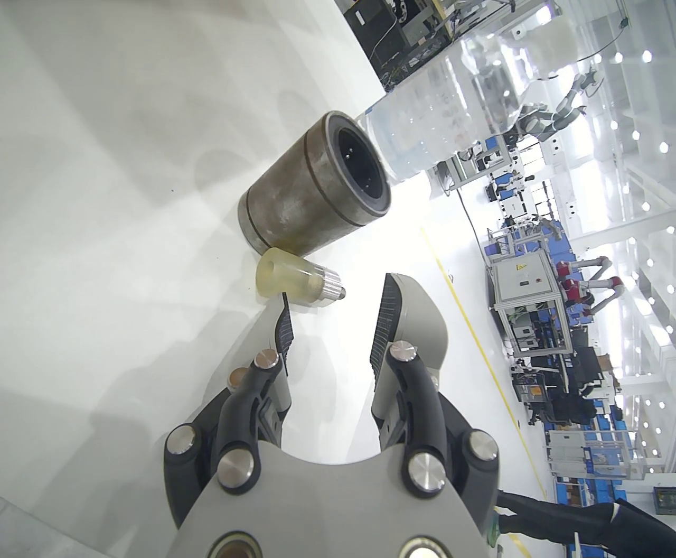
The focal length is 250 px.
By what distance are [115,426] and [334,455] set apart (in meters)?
0.122

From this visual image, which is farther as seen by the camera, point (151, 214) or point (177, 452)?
point (151, 214)

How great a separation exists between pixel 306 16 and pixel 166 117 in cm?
28.4

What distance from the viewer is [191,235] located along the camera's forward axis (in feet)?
0.397

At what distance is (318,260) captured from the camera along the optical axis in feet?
0.626

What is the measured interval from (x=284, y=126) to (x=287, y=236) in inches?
4.58

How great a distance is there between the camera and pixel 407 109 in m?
0.179

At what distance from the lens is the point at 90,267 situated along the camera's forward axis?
0.090 meters

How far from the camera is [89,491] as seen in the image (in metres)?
0.074

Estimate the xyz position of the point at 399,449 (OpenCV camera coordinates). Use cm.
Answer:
(1.6, 4.3, 6.2)

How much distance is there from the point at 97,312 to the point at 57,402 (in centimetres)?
3.1

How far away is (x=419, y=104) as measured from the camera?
174 mm

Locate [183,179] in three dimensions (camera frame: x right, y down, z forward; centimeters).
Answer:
(-7.6, -4.9, 12.4)

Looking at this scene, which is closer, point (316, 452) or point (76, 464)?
point (76, 464)

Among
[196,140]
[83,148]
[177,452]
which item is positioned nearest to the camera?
[177,452]

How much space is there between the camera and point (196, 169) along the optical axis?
0.131 metres

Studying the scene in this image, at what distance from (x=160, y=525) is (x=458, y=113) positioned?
0.265 metres

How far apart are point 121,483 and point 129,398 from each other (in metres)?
0.028

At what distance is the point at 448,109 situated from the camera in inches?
6.65

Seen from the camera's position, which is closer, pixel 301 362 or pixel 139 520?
pixel 139 520

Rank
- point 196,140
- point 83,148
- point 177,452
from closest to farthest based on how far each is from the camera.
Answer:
point 177,452
point 83,148
point 196,140

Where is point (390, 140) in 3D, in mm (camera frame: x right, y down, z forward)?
(44, -106, 195)

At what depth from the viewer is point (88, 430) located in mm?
79
